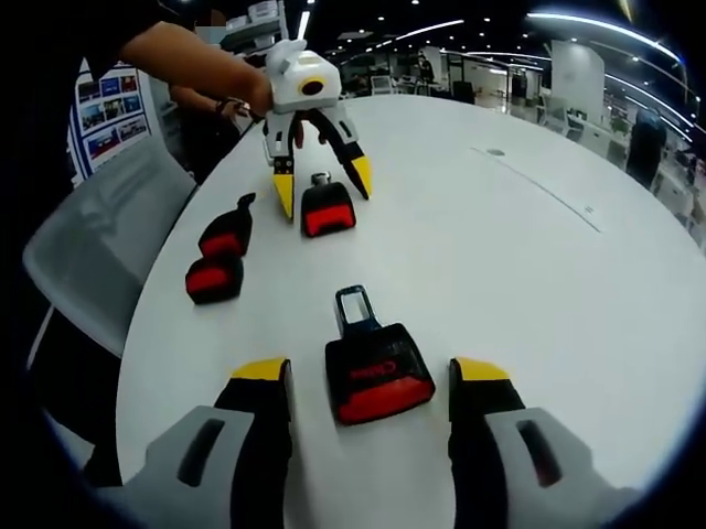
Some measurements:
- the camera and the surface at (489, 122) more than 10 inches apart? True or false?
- True
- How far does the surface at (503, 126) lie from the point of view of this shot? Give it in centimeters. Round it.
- Roughly 56 centimeters
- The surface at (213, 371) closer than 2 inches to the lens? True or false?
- False
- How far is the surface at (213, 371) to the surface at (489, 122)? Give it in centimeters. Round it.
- Roughly 87 centimeters
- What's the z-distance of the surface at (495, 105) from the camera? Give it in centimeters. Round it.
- Roughly 363 centimeters
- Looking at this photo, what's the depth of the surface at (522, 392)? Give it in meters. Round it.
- Roughly 0.11 meters
